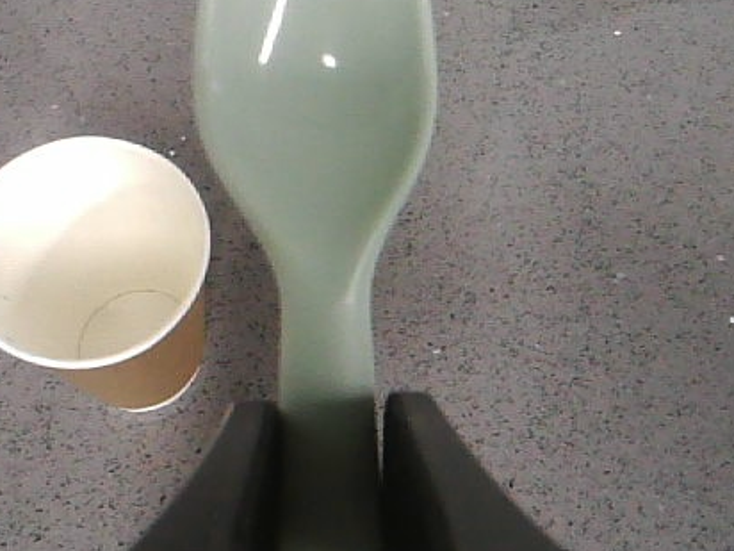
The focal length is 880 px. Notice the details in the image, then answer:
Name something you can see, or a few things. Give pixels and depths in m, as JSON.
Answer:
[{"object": "grey countertop", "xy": [631, 166], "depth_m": 0.478}, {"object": "spoon", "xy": [319, 79], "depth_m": 0.162}]

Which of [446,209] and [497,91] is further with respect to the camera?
[497,91]

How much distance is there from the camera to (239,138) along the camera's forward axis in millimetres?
154

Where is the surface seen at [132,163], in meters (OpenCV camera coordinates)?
(-0.088, -0.042, 0.323)

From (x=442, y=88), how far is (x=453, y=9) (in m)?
0.056

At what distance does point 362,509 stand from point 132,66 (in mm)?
416

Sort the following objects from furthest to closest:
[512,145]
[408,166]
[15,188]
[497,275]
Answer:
[512,145], [497,275], [15,188], [408,166]

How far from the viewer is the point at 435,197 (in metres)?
0.463

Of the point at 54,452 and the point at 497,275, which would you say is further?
the point at 497,275

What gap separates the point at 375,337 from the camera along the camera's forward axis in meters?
0.429

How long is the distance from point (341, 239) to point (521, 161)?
1.154 feet

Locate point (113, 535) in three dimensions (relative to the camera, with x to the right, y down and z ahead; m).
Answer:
(-0.111, 0.113, 0.385)

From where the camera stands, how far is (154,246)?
0.385m

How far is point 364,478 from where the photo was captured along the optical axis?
114 mm

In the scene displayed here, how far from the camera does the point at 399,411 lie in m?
0.111

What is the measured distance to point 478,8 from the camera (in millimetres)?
513

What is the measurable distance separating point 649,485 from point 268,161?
0.319m

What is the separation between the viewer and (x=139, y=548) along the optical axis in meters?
0.080
